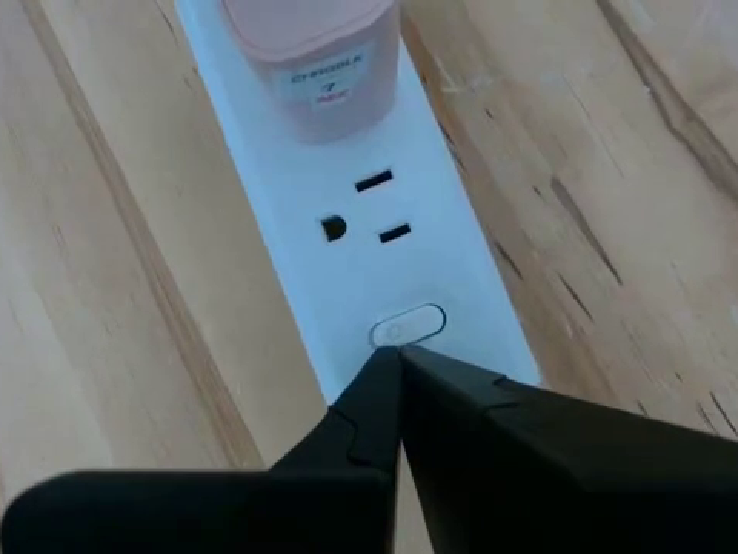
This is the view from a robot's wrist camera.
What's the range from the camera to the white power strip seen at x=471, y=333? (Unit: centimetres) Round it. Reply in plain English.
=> Looking through the camera, the white power strip seen at x=471, y=333 is about 11cm away.
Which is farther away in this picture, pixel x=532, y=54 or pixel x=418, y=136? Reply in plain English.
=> Of pixel x=532, y=54 and pixel x=418, y=136, the more distant from the viewpoint is pixel x=532, y=54.
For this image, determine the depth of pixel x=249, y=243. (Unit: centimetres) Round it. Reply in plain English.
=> The depth of pixel x=249, y=243 is 15cm.
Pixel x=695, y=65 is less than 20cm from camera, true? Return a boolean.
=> True
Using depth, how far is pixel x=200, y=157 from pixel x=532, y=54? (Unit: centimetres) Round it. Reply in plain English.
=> The segment joining pixel x=200, y=157 and pixel x=532, y=54 has a length of 10cm.
